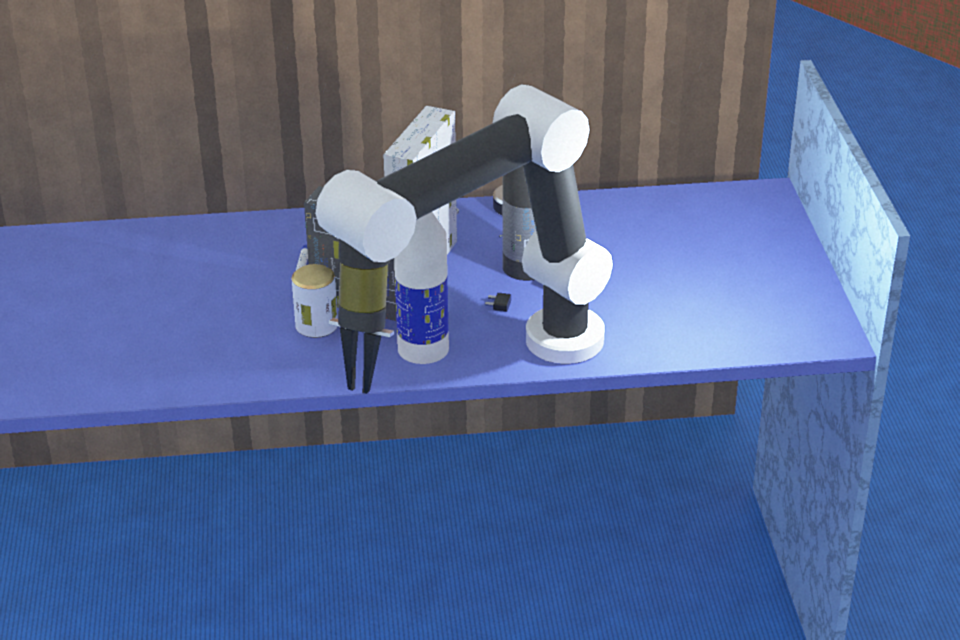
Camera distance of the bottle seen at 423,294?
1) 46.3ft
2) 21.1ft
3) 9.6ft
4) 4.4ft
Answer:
3
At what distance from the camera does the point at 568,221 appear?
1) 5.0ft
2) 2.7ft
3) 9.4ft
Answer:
3
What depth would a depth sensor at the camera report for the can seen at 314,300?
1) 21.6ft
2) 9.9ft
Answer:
2
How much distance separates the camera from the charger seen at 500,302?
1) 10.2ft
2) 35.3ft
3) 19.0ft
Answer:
1
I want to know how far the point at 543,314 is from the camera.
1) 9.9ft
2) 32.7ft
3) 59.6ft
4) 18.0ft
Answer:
1
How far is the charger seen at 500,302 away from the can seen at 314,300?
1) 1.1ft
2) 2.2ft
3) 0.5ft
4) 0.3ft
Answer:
1
